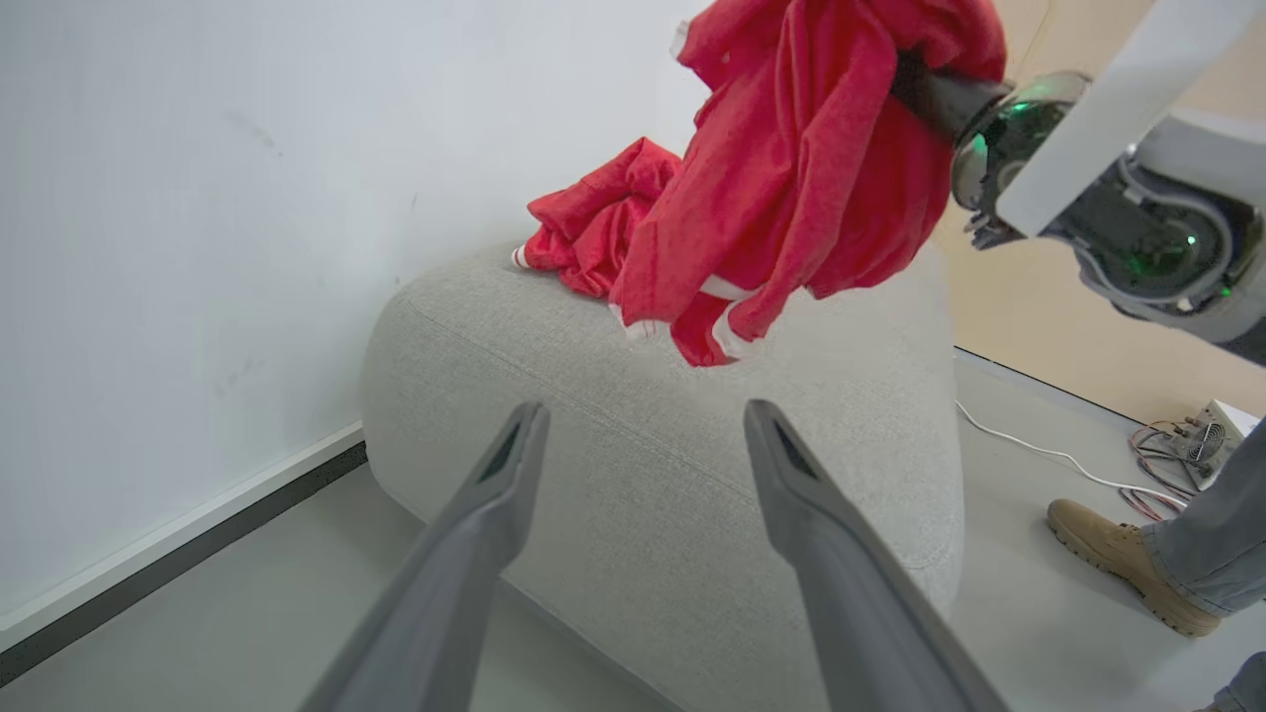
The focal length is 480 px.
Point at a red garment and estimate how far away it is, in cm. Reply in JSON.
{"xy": [802, 204], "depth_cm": 20.0}
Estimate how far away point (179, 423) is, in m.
0.441
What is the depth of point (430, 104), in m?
0.528
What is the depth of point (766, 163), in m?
0.214
